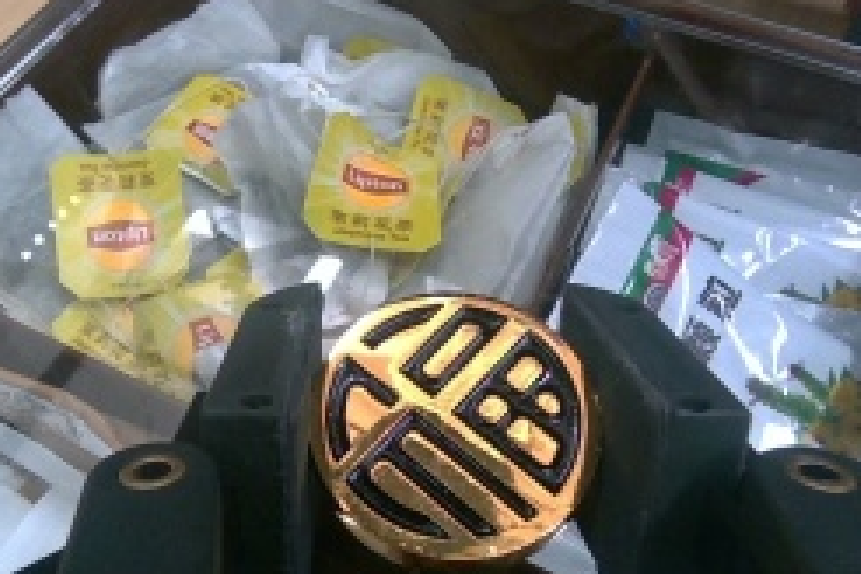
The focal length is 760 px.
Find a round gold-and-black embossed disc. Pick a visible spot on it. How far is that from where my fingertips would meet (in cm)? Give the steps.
Where the fingertips would meet: at (435, 376), depth ≈ 11.4 cm
Round gold-and-black embossed disc: at (449, 428), depth ≈ 8.0 cm
Forward = object depth - fingertip depth = 8.0 - 11.4 = -3.4 cm
Right of the fingertips ≈ -0.1 cm
Down from the fingertips ≈ 0.3 cm
Straight-line distance = sqrt(forward^2 + right^2 + down^2) = sqrt((-3.4)^2 + (-0.1)^2 + 0.3^2) = 3.4 cm
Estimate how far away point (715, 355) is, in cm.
13.2
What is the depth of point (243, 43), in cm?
19.9
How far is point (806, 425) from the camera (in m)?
0.132
